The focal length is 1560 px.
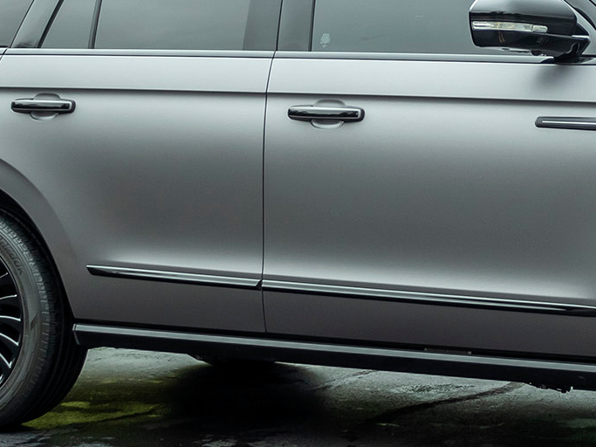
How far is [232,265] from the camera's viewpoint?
5.67m

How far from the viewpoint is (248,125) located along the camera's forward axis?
5.59 metres

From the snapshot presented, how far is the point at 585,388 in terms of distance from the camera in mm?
5032

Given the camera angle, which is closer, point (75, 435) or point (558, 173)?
point (558, 173)

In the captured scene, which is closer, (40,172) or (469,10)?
(469,10)

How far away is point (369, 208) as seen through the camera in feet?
17.5

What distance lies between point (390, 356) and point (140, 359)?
9.91 feet

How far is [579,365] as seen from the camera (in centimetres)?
502

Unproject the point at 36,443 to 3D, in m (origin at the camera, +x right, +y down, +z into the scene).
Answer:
(-0.99, 0.84, 6.20)

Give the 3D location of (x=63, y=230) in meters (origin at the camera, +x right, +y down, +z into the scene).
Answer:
(-0.88, 0.02, 6.05)

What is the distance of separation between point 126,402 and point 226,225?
1587mm

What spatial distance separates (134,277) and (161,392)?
1.43m

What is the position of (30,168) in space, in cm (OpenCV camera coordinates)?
(-102, -21, 611)

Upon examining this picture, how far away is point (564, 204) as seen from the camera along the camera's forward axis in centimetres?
496

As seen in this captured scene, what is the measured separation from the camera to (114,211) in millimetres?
5922

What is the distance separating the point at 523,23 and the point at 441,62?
467mm

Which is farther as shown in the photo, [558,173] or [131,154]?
[131,154]

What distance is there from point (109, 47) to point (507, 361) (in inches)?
80.0

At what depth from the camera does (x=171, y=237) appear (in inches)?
228

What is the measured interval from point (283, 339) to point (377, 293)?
18.4 inches

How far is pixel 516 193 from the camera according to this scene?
5.04 m
